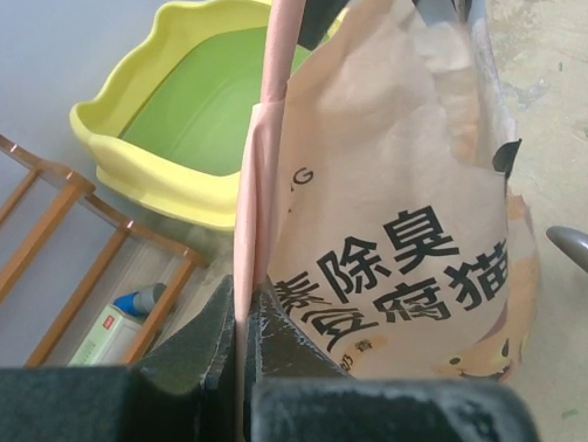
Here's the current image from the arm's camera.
distance from camera to point (131, 211)? Measure in cm. Tell me briefly.

The camera is 61.9 cm from point (131, 211).

distance from camera to point (256, 323)? Measure in cm. Tell me briefly.

The camera is 10.1 cm from point (256, 323).

distance from camera to point (137, 143)? Measure in cm. Tell me briefly.

The camera is 62.7 cm from point (137, 143).

distance from camera to point (166, 78)? Measure in cm. Tell me briefly.

The camera is 64.1 cm from point (166, 78).

distance from camera to point (436, 310)? Measure in cm. Tell me briefly.

The camera is 16.8 cm from point (436, 310).

